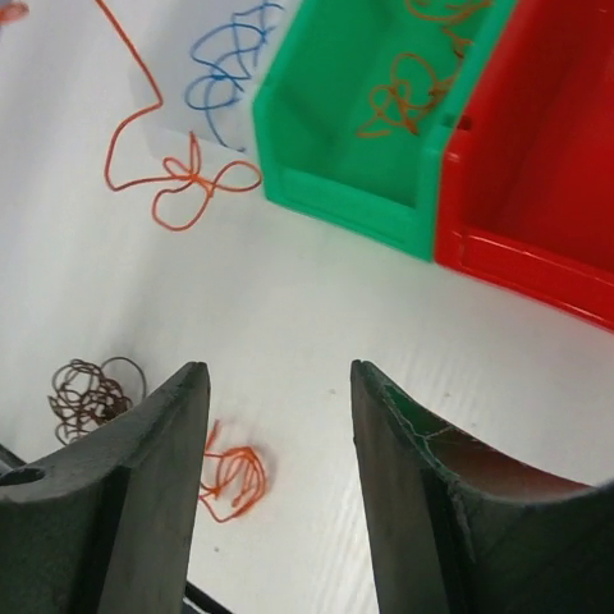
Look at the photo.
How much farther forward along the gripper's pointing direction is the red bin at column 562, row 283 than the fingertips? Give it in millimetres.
85 mm

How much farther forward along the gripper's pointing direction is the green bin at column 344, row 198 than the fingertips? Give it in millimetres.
165 mm

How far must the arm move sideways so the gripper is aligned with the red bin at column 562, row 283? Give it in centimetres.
13 cm to the right

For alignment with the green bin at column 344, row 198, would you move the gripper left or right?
Right

